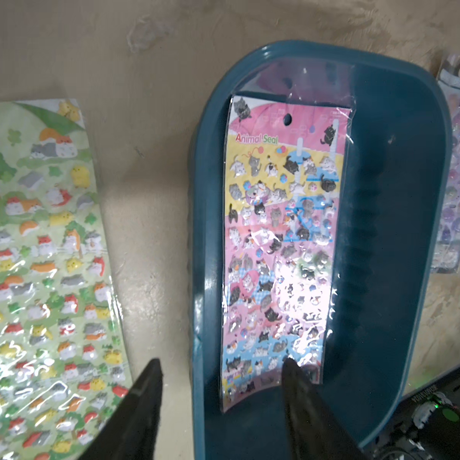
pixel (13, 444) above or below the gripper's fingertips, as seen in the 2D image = below
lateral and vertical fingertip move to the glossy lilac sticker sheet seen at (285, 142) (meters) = right: 0.045 / up: 0.052
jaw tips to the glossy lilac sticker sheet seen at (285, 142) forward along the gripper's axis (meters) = 0.131
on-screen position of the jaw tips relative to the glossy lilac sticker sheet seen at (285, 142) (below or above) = below
